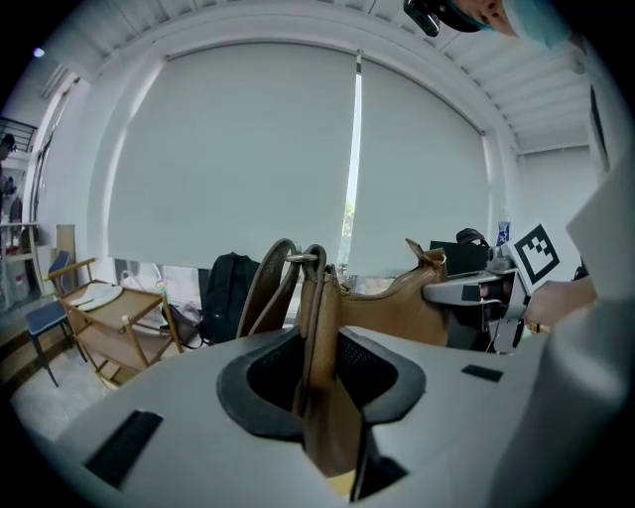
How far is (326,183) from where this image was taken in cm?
80.3

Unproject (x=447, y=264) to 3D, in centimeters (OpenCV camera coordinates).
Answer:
(60.9, 5.4, 57.5)

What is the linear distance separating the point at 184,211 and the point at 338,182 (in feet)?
2.957

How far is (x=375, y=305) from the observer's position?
155mm

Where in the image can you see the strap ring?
(300,258)

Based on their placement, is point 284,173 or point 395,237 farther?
point 395,237

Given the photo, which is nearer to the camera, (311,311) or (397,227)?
(311,311)

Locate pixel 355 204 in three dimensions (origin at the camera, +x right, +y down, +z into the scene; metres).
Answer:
(0.214, -0.278, 0.825)

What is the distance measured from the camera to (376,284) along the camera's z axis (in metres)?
1.318

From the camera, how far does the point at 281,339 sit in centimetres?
8.2

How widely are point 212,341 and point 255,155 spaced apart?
1.000 metres

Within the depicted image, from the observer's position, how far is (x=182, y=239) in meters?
0.675

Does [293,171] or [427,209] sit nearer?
[293,171]

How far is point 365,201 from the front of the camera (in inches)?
32.75

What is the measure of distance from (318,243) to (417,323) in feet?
2.383

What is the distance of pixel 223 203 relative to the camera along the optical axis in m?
0.705

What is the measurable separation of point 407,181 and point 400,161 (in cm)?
14.2

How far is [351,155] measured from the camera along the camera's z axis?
789 millimetres
